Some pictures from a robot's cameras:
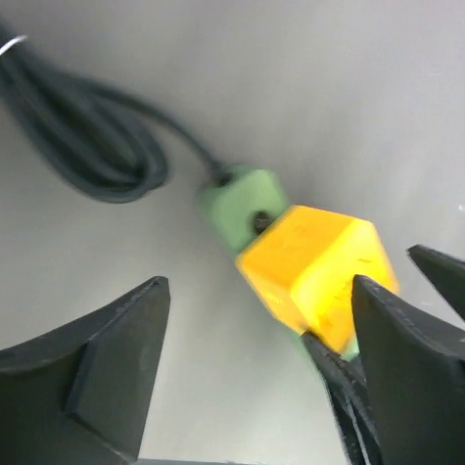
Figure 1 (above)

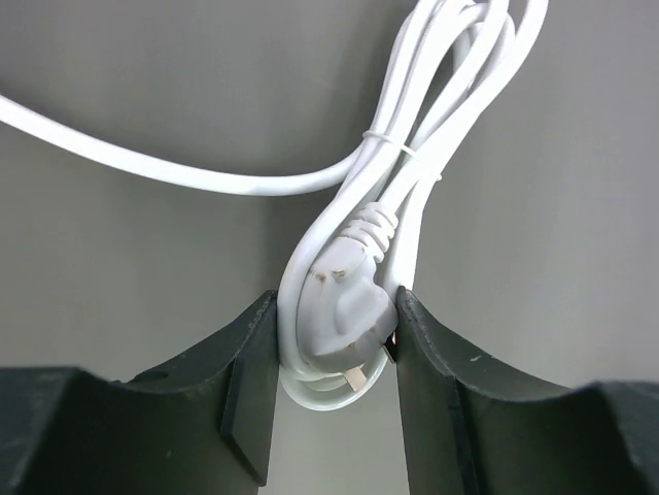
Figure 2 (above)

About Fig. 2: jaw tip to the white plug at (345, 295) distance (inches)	1.0
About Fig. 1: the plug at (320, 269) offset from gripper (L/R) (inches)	right: 1.3
